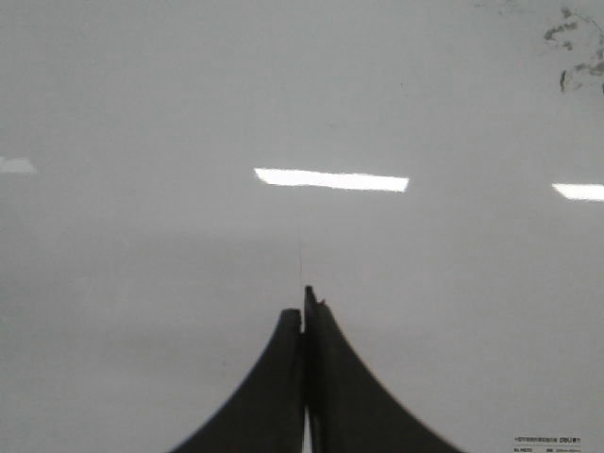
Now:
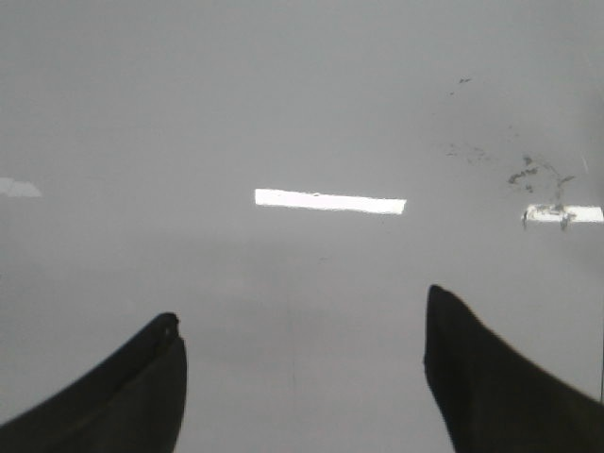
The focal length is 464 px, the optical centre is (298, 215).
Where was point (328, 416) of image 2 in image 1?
[339, 304]
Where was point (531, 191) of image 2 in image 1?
[570, 48]
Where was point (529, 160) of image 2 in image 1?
[568, 13]
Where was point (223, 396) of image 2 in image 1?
[220, 282]
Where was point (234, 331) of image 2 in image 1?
[231, 209]
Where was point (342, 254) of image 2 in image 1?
[354, 121]
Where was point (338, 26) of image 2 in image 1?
out of view
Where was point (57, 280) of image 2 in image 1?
[28, 151]
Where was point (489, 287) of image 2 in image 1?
[522, 158]
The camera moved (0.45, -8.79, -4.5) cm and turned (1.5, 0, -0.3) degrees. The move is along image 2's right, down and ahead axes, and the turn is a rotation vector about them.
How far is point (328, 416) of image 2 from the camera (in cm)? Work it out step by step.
Match in image 1: (339, 304)
Lens distortion: small
With the camera's turn undone = (339, 304) rotated by (-1.5, 0, 0.3) degrees = (339, 317)
Shift in y = 317 - 416 = -99 px
Pixels from centre = 317 - 215 = 102 px
Depth = (focal length · move down - pixels from centre · move ahead) / shift = (464 · (-8.79) - 102 · (-4.5)) / (-99) = (-4078.56 - (-459)) / (-99) = -3619.56 / (-99) = 36.6 cm
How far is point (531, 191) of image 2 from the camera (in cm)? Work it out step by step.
Match in image 1: (570, 48)
Lens distortion: small
With the camera's turn undone = (570, 48) rotated by (-1.5, 0, 0.3) degrees = (568, 63)
Shift in y = 63 - 191 = -128 px
Pixels from centre = 63 - 215 = -152 px
Depth = (focal length · move down - pixels from centre · move ahead) / shift = (464 · (-8.79) - (-152) · (-4.5)) / (-128) = (-4078.56 - 684) / (-128) = -4762.56 / (-128) = 37.2 cm
